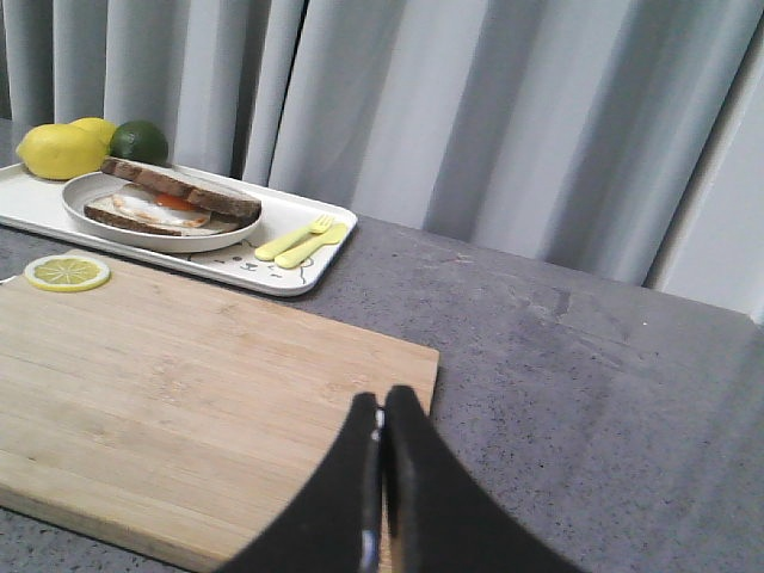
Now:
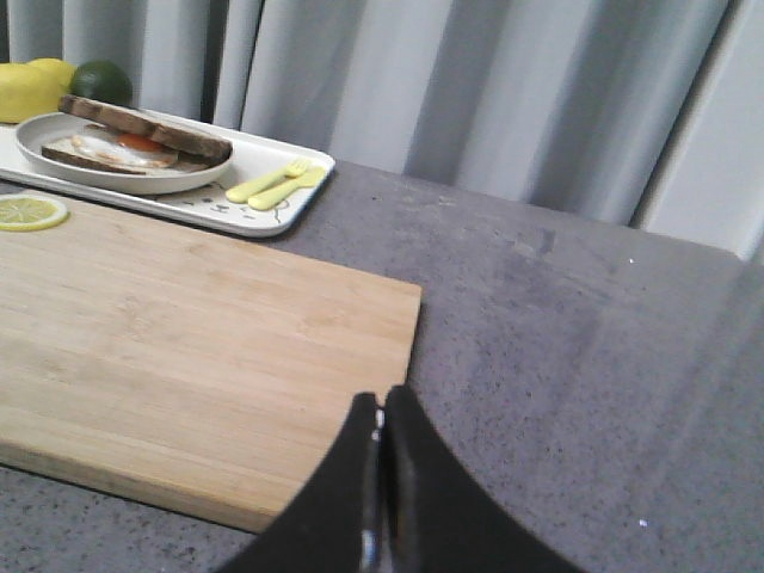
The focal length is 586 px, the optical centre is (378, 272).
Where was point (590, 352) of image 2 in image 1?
[602, 421]
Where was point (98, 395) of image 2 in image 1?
[138, 460]
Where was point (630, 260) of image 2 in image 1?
[644, 323]
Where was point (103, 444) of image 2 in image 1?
[143, 510]
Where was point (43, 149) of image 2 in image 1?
[86, 208]
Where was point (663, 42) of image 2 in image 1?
[676, 113]
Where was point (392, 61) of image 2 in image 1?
[414, 124]
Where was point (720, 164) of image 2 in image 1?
[732, 230]
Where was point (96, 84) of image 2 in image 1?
[134, 143]
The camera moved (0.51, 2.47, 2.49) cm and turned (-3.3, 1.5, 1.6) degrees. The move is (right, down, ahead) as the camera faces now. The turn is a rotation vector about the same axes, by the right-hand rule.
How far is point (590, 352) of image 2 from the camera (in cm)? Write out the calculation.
Same point in image 1: (602, 421)
Lens distortion: small
Without the rotation = (602, 421) rotated by (3.3, -1.5, -1.6) degrees = (585, 378)
Shift in y = 378 - 352 = 26 px
Pixels from centre = 378 - 272 = 106 px
Depth = (focal length × move down - pixels from centre × move ahead) / shift = (586 × 2.47 - 106 × 2.49) / 26 = (1447.42 - 263.94) / 26 = 1183.48 / 26 = 45.5 cm
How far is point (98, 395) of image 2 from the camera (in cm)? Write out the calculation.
Same point in image 1: (138, 460)
Lens distortion: small
Without the rotation = (138, 460) rotated by (3.3, -1.5, -1.6) degrees = (129, 432)
Shift in y = 432 - 395 = 37 px
Pixels from centre = 432 - 272 = 160 px
Depth = (focal length × move down - pixels from centre × move ahead) / shift = (586 × 2.47 - 160 × 2.49) / 37 = (1447.42 - 398.4) / 37 = 1049.02 / 37 = 28.4 cm
